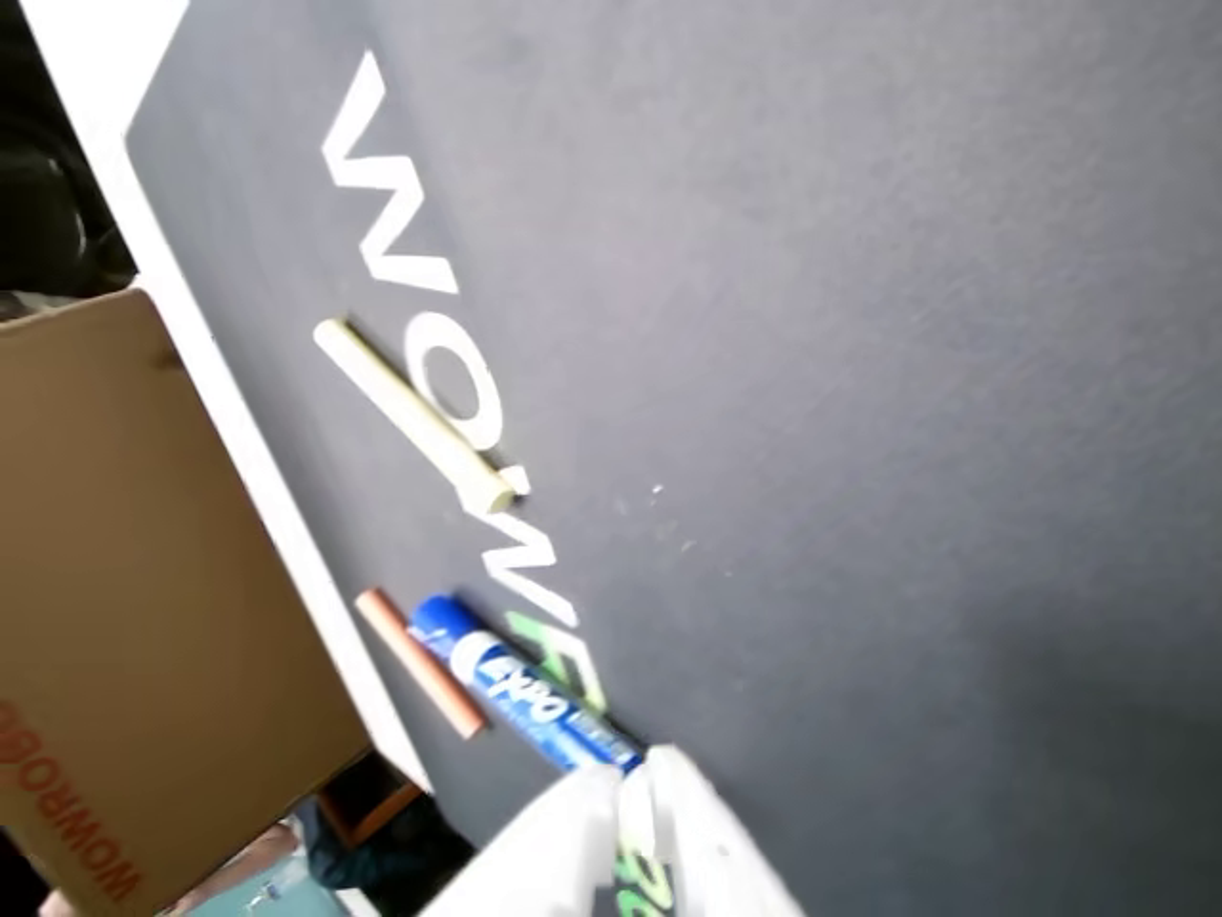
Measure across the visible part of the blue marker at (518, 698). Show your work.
Physical size ~ 1.6 cm
Edges: (504, 716), (539, 673)
Apparent size = sqrt((539 - 504)**2 + (716 - 673)**2) = 55 px
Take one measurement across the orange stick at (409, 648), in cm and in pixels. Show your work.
Physical size ~ 8.1 cm
Edges: (363, 592), (477, 730)
Apparent size = sqrt((477 - 363)**2 + (730 - 592)**2) = 179 px
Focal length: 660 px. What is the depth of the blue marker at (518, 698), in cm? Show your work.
Distance = focal length * physical size / apparent size = 660 * 1.6 / 55 = 19.2 cm
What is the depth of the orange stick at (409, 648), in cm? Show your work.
Distance = focal length * physical size / apparent size = 660 * 8.1 / 179 = 29.9 cm
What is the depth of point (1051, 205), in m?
0.071
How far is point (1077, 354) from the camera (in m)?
0.075
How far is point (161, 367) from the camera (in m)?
0.457
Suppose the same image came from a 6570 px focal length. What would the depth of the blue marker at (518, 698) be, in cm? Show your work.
Distance = focal length * physical size / apparent size = 6570 * 1.6 / 55 = 191.1 cm
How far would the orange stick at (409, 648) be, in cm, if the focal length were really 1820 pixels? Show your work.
Distance = focal length * physical size / apparent size = 1820 * 8.1 / 179 = 82.4 cm
